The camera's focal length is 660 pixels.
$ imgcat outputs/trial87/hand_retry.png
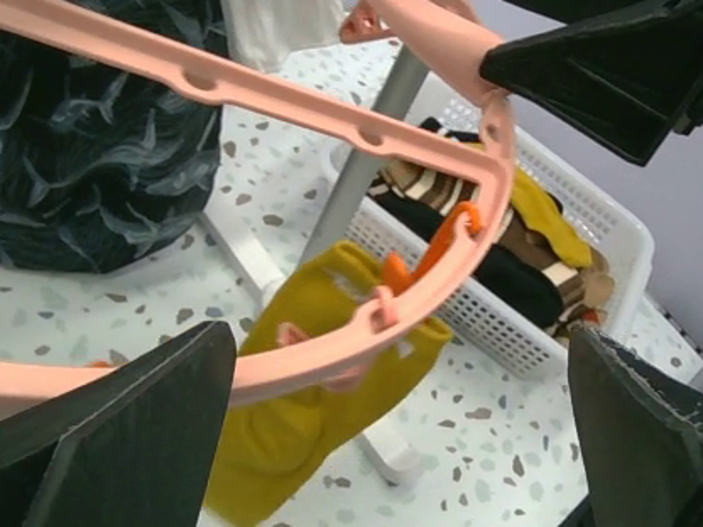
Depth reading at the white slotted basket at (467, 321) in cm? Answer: 66.0
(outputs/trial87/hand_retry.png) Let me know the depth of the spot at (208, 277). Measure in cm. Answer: 63.4
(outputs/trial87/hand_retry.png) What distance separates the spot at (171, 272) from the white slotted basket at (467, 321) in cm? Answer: 28.5
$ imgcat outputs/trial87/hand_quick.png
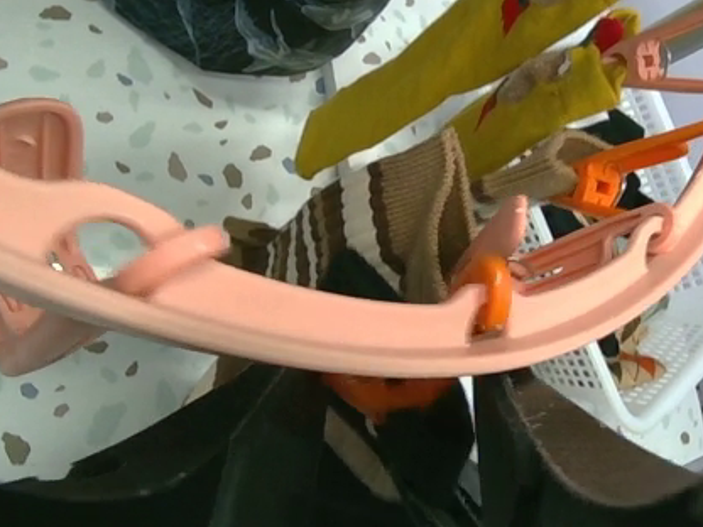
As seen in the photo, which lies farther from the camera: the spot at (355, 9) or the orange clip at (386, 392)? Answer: spot at (355, 9)
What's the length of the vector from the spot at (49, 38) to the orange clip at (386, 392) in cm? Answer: 39.2
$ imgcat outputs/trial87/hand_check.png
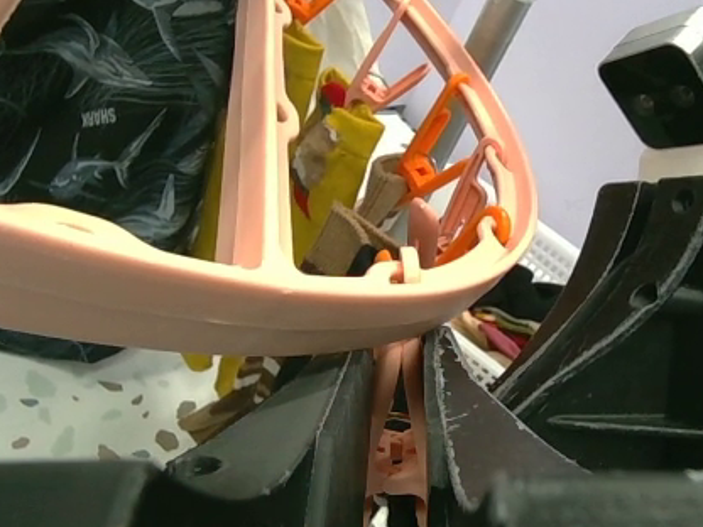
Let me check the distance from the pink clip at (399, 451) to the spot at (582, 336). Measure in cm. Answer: 7.6
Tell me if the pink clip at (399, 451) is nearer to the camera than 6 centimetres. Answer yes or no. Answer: No.
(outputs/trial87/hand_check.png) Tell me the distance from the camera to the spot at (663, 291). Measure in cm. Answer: 17.8
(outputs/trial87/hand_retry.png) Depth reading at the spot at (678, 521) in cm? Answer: 8.3
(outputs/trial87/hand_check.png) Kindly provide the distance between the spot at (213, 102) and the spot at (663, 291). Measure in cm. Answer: 29.1
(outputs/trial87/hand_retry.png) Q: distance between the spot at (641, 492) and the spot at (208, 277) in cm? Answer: 56.5
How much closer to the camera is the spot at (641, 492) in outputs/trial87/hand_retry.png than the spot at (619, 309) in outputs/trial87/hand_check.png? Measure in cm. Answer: 8.6
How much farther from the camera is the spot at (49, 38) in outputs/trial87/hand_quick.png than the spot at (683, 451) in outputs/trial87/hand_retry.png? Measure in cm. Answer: 35.4
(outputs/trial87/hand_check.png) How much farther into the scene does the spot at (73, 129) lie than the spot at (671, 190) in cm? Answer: 21.2
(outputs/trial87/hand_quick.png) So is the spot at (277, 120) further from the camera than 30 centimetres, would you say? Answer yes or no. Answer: Yes.
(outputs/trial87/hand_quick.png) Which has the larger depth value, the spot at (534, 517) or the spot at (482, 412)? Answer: spot at (482, 412)
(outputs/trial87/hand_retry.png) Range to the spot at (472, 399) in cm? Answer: 65.3
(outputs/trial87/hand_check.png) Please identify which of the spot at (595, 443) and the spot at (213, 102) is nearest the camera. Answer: spot at (595, 443)
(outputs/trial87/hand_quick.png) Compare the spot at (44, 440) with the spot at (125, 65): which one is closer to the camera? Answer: spot at (44, 440)
